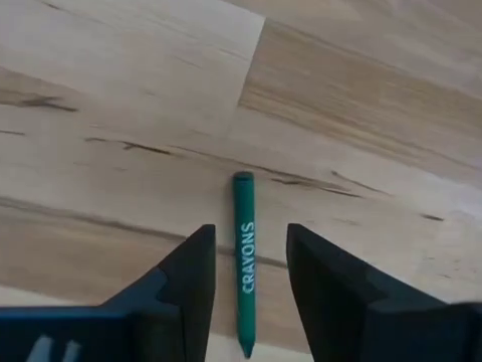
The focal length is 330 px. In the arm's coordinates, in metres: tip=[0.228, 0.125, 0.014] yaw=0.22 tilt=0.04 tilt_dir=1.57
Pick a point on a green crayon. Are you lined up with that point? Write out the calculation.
Green crayon: at (244, 255)
Spot straight below the gripper: (250, 211)
Offset right in the image ≈ -0.002 m
Offset up in the image ≈ -0.020 m
Image right, in the arm's axes = (cos(yaw), sin(yaw)) = (cos(0.22), sin(0.22)) = (0.976, 0.218)
Image up, in the arm's axes = (-sin(yaw), cos(yaw)) = (-0.218, 0.976)
Move = offset right × image right + offset up × image up = -0.002 × (0.976, 0.218) + (-0.020) × (-0.218, 0.976) = (0.002, -0.020) m
Goal = tip + move = (0.228, 0.125) + (0.002, -0.020) = (0.230, 0.105) m
Distance to move = √(0.002² + (-0.020)²) = 0.02010 m
Lined up (within 0.02 m)? 0.02010 ≥ 0.02, so no
